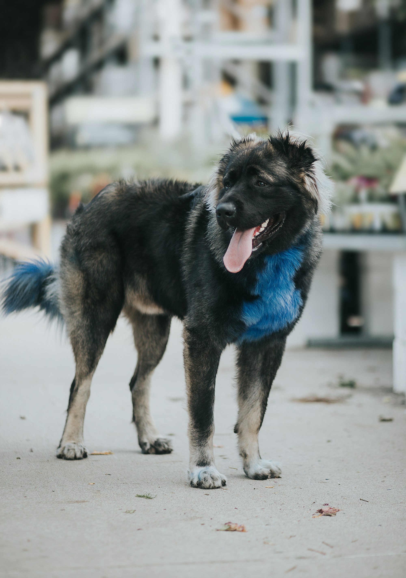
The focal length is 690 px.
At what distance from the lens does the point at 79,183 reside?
1830 centimetres

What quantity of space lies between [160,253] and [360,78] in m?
16.4

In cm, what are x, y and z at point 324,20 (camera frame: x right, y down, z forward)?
(373, -822, 2108)

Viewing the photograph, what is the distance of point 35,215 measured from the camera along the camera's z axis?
43.8 ft

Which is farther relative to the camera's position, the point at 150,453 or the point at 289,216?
the point at 150,453

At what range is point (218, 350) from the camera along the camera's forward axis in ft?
12.4

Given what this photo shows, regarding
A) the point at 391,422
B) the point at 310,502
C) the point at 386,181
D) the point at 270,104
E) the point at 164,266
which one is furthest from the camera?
the point at 270,104

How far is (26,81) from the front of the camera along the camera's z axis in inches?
902

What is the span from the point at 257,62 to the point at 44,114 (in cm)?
664

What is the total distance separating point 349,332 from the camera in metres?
9.40

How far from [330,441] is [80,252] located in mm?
2147

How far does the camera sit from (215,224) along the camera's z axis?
153 inches

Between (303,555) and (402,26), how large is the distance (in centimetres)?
1990

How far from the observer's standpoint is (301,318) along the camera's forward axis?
8.95 meters

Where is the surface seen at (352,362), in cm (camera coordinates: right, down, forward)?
(173, 85, 795)

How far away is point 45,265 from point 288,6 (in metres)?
10.9

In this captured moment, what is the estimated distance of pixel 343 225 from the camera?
860cm

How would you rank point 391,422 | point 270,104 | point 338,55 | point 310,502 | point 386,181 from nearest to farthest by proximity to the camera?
point 310,502
point 391,422
point 386,181
point 270,104
point 338,55

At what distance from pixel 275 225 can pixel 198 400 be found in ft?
3.44

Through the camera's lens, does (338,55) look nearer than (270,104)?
No

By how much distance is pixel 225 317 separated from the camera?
373 cm

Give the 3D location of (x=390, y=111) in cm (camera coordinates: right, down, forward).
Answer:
(265, -251, 973)

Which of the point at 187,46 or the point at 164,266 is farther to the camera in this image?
the point at 187,46
